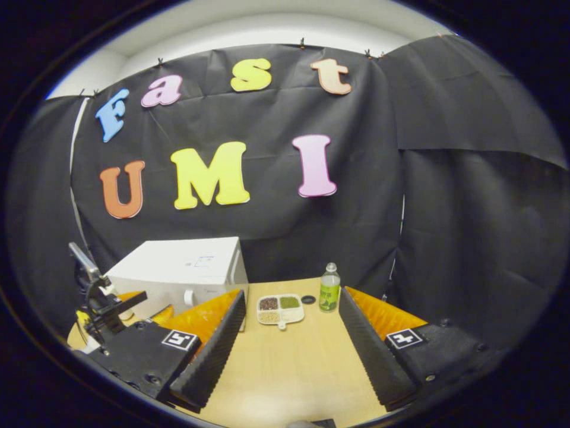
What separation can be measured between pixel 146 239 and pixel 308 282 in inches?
32.84

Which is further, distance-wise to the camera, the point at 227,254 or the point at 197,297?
the point at 227,254

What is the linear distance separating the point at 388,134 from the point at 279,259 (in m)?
0.883

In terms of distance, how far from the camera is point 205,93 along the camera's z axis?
0.682 meters

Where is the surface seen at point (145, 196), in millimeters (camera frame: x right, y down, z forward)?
(-679, -101, 737)

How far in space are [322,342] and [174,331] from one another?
526mm

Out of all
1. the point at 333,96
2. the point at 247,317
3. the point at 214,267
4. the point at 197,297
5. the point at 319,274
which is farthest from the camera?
the point at 319,274

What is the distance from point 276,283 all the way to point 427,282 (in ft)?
2.292

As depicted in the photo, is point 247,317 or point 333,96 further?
point 333,96

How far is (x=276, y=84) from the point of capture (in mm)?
711

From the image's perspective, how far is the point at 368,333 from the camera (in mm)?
73

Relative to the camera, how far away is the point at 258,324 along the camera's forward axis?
1.698 feet

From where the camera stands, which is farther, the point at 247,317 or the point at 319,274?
the point at 319,274

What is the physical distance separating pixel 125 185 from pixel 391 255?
1494 mm

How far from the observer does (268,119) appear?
0.760m

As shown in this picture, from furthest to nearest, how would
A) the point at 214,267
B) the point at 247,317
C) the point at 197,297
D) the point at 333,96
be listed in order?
the point at 333,96 > the point at 247,317 > the point at 214,267 > the point at 197,297

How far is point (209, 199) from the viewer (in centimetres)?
80.4

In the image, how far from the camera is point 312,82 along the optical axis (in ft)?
2.338

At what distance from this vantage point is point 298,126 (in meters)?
0.777

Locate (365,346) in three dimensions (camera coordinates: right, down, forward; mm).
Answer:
(43, 81, 71)

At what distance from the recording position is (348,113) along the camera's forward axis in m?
0.744

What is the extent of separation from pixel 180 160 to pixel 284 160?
0.479m

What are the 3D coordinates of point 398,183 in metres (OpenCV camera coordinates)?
(0.558, -0.174, 0.803)
